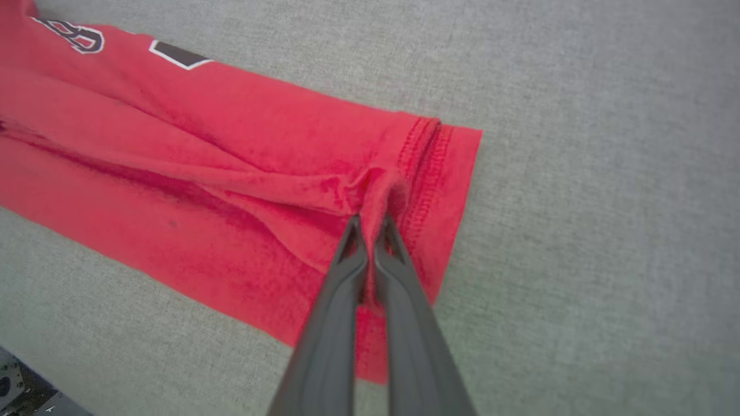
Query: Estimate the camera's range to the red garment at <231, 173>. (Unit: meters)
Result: 0.135 meters
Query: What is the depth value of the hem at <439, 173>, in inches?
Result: 4.5 inches
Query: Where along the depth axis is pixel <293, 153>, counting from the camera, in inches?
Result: 5.4 inches
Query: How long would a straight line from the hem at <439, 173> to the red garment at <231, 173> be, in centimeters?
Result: 9.6 centimeters
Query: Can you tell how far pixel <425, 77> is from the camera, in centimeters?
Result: 14.9 centimeters
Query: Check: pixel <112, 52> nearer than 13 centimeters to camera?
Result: no
